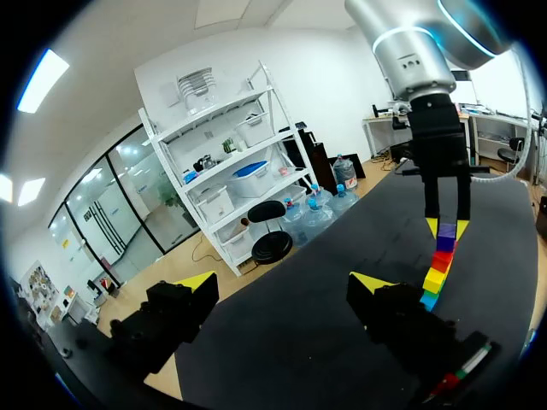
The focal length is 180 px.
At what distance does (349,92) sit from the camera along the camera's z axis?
219.1 cm

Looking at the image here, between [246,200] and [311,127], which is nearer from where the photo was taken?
[246,200]

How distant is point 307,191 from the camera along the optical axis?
205.5 cm

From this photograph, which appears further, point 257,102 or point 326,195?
point 257,102

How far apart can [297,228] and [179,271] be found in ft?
6.18

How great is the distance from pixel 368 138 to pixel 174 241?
3985mm

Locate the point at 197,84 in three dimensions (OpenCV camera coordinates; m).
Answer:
(-0.708, -1.041, 1.113)

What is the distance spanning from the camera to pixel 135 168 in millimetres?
2257

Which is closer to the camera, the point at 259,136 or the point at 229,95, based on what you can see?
the point at 259,136

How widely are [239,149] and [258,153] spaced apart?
0.46 meters

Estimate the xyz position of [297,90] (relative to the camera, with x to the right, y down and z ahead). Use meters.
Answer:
(0.193, -1.505, 1.921)

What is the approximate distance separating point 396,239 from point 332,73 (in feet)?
8.69

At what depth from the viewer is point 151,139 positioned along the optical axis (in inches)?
40.96

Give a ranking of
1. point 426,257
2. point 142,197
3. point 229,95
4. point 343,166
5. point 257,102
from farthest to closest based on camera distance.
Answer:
point 142,197
point 343,166
point 257,102
point 229,95
point 426,257

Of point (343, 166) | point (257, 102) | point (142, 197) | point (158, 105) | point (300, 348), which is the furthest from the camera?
point (142, 197)

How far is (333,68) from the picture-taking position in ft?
6.47

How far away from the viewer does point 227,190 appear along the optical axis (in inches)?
71.53

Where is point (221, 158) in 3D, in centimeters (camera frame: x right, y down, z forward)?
(-63.2, -53.0, 177.2)

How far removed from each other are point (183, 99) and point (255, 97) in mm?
717

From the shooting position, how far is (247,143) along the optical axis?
147.3cm

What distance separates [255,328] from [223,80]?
2144 millimetres

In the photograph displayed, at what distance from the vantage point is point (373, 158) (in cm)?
272.5

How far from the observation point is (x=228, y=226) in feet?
5.67
